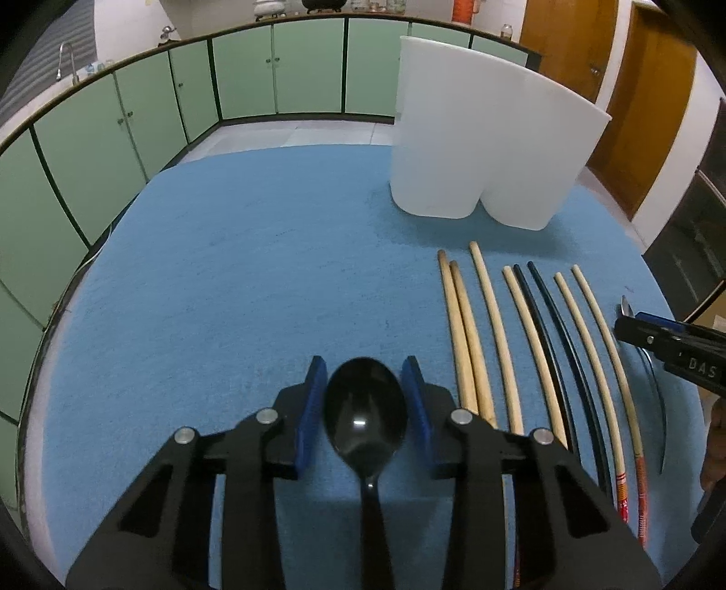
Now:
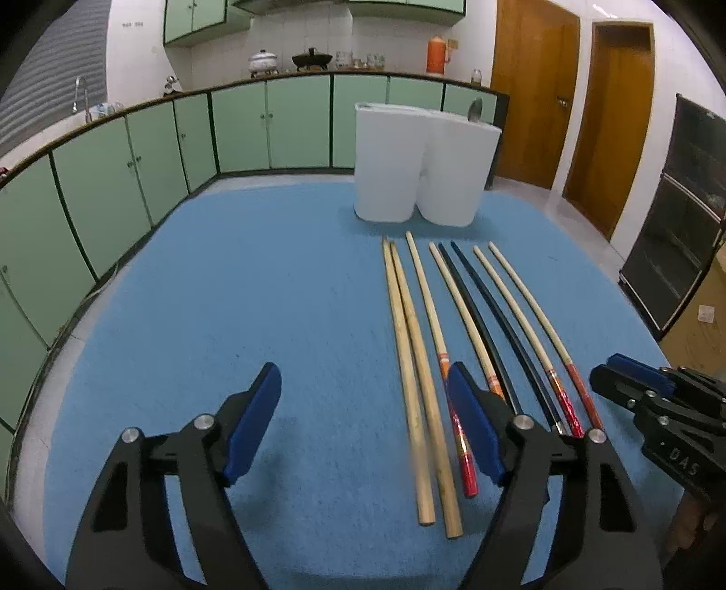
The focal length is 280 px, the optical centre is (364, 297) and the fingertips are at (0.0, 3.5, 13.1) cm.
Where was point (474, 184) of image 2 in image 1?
[565, 179]
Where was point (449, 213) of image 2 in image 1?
[524, 213]
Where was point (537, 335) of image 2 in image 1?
[616, 416]
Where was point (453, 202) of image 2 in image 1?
[531, 200]
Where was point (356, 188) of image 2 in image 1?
[395, 161]
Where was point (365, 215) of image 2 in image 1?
[409, 208]
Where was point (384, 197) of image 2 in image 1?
[440, 185]
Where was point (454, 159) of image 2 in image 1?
[548, 140]
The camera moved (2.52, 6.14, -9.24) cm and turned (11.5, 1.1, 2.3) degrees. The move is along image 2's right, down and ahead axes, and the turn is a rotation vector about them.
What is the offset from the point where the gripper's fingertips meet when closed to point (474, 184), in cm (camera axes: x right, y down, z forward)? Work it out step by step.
Match in image 1: (565, 179)
Lens distortion: too large to triangulate
Depth by eye ≈ 26.7 cm
Right of the camera ≈ 11.9 cm
Down from the camera ≈ -12.1 cm
Offset = (right, down, depth) - fingertips = (11.9, -12.1, 26.7) - (0.0, 3.5, 13.1) = (11.9, -15.6, 13.6) cm
Between the fingers? no
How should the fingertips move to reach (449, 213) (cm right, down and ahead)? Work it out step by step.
Match in image 1: (524, 213)
Lens distortion: too large to triangulate
Depth by eye ≈ 29.3 cm
Right of the camera ≈ 9.6 cm
Down from the camera ≈ -9.5 cm
Offset = (right, down, depth) - fingertips = (9.6, -9.5, 29.3) - (0.0, 3.5, 13.1) = (9.6, -13.0, 16.2) cm
Between the fingers? no
